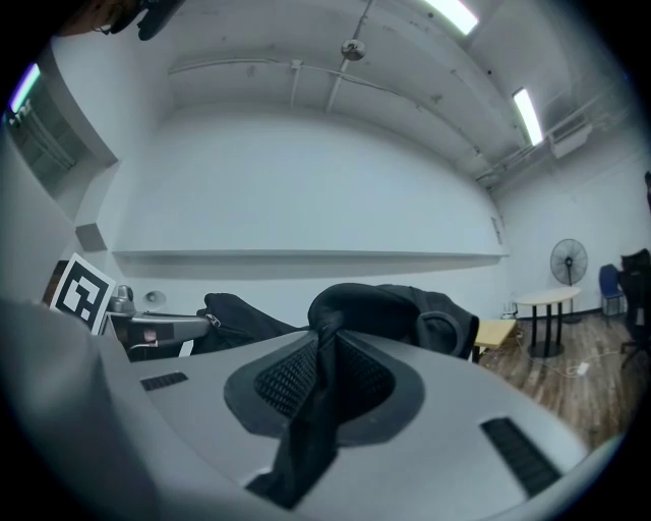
1. Which is the more distant of the surface at column 436, row 250 and the surface at column 466, row 208?
The surface at column 466, row 208
2. Can you tell me whether the surface at column 232, row 237 or the surface at column 278, row 278 is closer to the camera?
The surface at column 232, row 237
3. Say how far the surface at column 232, row 237 is from the surface at column 301, row 171.
Around 65 cm
4. Tell me the distance between the camera and the surface at column 435, row 213.
Around 130 cm
5. Which object, the surface at column 213, row 275 or the surface at column 301, row 171, has more distance to the camera?
The surface at column 301, row 171
